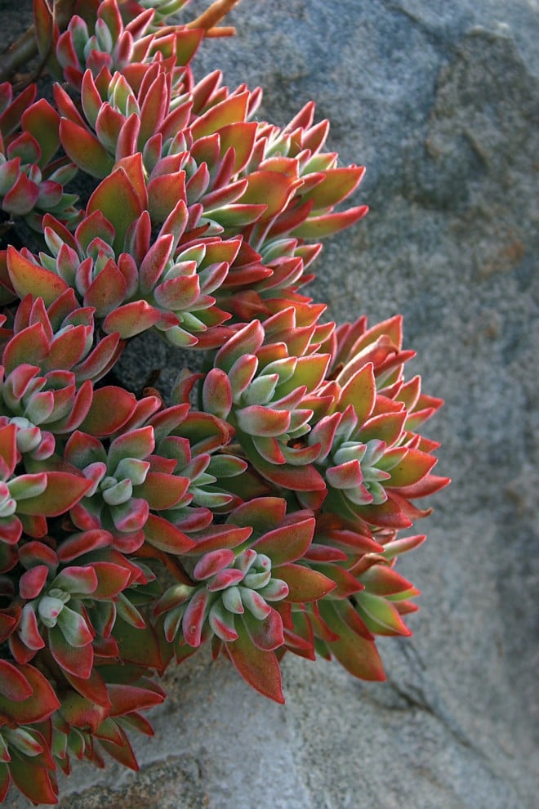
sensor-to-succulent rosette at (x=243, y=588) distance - 56.6 centimetres
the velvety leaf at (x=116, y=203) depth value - 58.3 centimetres
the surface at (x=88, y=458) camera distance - 54.7 centimetres
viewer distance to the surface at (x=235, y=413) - 58.9 centimetres
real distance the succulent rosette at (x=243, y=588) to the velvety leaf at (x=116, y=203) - 17.4 centimetres
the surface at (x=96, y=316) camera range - 57.5 centimetres
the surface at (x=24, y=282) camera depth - 55.8 centimetres
